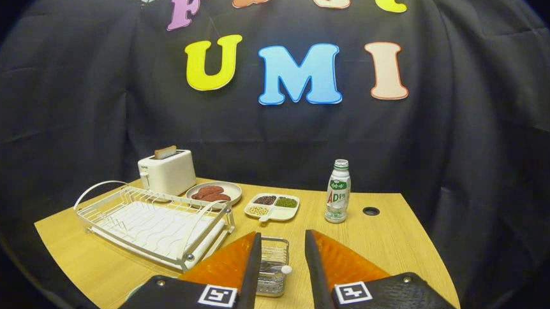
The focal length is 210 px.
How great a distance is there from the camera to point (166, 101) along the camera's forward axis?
945 millimetres

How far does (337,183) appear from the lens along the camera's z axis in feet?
1.65

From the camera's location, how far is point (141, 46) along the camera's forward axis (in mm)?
902

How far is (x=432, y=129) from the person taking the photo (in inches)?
26.95

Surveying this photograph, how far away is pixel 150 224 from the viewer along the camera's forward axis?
19.10 inches

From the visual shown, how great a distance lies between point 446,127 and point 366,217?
560mm

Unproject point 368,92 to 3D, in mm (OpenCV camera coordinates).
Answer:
(374, -286, 748)

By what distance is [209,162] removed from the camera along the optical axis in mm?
972

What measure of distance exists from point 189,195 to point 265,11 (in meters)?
0.97

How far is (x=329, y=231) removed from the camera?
494 millimetres

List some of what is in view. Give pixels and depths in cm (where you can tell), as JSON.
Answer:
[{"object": "wooden table", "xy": [393, 251], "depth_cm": 36.7}, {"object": "small wire basket", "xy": [273, 265]}, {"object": "white toaster", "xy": [166, 171], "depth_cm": 65.4}, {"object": "bottle", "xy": [337, 192], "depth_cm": 50.7}, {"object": "white wire dish rack", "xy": [150, 221]}, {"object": "plate", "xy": [230, 191], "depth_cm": 75.3}]

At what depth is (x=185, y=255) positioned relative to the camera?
0.981ft

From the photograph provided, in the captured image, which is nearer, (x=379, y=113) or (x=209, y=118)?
(x=379, y=113)

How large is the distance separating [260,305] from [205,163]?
819mm

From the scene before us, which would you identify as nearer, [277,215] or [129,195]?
[277,215]

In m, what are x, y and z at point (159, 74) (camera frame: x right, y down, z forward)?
(-0.623, -0.489, 0.920)

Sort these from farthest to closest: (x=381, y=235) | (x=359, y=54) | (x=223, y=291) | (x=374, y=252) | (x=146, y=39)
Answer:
(x=146, y=39)
(x=359, y=54)
(x=381, y=235)
(x=374, y=252)
(x=223, y=291)

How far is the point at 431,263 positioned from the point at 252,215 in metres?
0.49
